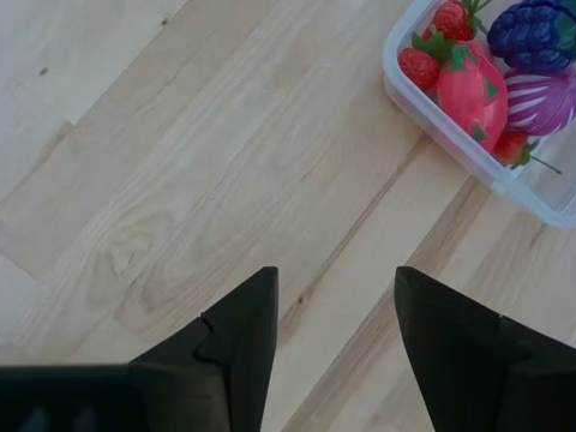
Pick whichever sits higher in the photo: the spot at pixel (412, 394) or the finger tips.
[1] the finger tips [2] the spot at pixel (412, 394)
1

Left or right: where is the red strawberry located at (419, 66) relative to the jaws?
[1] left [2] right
2

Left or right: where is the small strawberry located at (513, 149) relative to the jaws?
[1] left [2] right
2

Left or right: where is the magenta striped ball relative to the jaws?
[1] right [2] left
1

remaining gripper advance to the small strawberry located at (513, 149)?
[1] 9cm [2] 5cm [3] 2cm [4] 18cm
4

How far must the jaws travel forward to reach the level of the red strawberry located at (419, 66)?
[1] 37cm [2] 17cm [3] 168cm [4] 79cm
2

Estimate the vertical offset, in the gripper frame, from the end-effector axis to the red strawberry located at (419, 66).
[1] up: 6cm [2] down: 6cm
1

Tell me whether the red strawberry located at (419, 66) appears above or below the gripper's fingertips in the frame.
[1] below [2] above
2

